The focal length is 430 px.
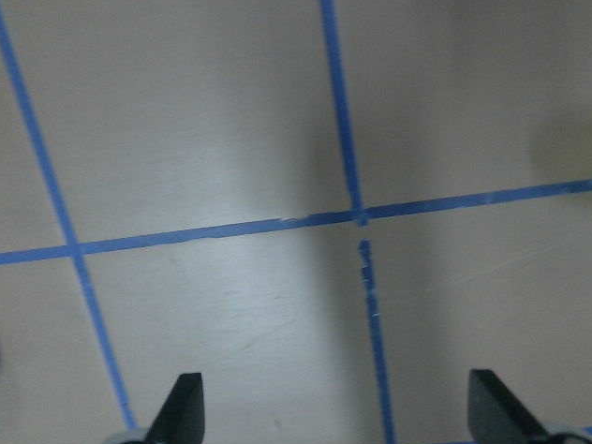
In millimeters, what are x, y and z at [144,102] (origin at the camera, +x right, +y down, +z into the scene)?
(-115, -91, 332)

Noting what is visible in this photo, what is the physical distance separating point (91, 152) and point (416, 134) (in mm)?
254

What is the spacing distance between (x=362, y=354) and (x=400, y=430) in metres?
0.090

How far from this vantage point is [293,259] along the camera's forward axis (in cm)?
36.5

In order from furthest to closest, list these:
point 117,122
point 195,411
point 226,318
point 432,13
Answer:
point 226,318 → point 117,122 → point 432,13 → point 195,411

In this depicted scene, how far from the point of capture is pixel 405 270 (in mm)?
366

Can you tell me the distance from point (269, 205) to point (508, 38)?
21.7 centimetres

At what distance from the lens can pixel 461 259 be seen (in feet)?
1.187

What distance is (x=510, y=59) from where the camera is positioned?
319mm

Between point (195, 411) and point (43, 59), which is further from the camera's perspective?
point (43, 59)

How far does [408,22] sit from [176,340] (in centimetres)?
32.1

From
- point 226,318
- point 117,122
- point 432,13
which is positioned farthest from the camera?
point 226,318

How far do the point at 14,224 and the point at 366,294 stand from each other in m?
0.300

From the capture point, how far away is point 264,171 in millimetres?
346

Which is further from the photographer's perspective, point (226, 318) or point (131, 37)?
point (226, 318)

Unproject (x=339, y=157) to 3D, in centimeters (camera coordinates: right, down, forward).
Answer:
(3.4, -5.0, 34.1)

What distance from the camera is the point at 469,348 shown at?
0.384 m

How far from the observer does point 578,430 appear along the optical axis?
40.5cm

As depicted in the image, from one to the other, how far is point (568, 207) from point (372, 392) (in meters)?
0.231

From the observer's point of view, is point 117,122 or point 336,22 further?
point 117,122

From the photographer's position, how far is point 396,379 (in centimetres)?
39.4

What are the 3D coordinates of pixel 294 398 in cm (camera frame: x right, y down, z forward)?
(-0.1, 16.4, 40.2)

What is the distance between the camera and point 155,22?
0.317m
